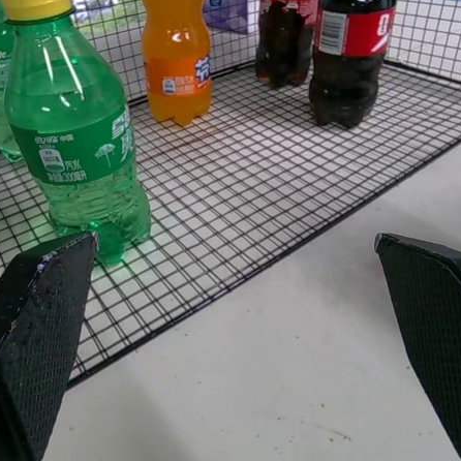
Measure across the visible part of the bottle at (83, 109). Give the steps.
Physical span: about 5.8 cm
Edge pixels: (16, 136), (124, 94)
Span in the image = sqrt((124 - 16)^2 + (136 - 94)^2) = 116 px
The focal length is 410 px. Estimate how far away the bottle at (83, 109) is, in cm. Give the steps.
Depth = focal length * physical span / span in the image = 410 * 5.8 / 116 = 20.5 cm
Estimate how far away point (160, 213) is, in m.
0.297
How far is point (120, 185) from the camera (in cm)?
23.1
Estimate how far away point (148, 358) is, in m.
0.206
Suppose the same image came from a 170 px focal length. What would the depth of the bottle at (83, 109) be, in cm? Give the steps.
Depth = focal length * physical span / span in the image = 170 * 5.8 / 116 = 8.5 cm
